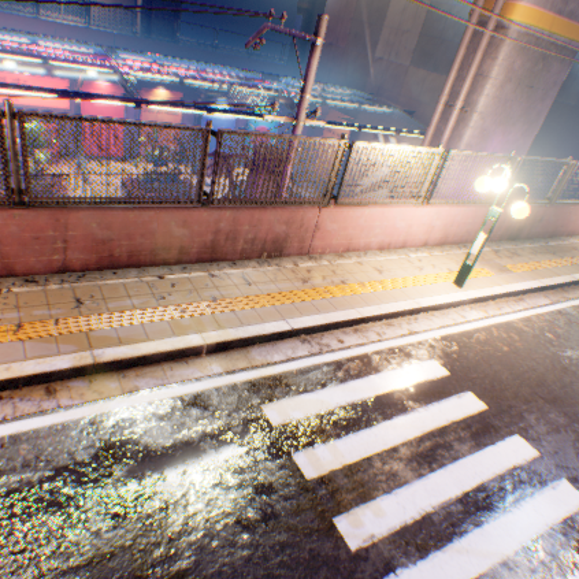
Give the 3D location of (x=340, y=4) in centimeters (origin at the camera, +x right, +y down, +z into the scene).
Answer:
(318, -1824, 2892)

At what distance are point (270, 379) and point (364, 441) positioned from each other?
55.7 inches

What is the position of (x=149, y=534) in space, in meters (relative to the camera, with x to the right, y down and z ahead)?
(-1.23, 2.16, 3.74)

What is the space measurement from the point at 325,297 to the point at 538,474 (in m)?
3.84

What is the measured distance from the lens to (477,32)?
11.2 m

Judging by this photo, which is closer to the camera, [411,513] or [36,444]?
[36,444]

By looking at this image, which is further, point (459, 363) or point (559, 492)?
point (459, 363)

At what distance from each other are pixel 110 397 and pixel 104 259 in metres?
2.43

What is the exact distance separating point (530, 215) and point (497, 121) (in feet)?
8.66

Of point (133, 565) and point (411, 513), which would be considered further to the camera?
point (411, 513)

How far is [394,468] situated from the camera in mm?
4998

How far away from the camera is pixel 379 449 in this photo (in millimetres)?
5185

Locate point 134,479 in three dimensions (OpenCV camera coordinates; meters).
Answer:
(-1.51, 1.85, 4.13)

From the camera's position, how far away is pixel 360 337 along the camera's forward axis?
23.2 ft

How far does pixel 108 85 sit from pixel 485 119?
73.0 ft

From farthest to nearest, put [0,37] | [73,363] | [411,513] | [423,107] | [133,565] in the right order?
1. [423,107]
2. [0,37]
3. [73,363]
4. [411,513]
5. [133,565]

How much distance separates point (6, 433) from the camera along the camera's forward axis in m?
4.21

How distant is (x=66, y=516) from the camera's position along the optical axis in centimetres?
369

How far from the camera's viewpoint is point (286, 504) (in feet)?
14.1

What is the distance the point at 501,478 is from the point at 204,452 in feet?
11.6

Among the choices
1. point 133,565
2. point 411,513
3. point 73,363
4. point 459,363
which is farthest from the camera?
point 459,363

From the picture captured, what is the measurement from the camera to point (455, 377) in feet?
22.2

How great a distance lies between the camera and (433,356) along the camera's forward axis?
7.11m
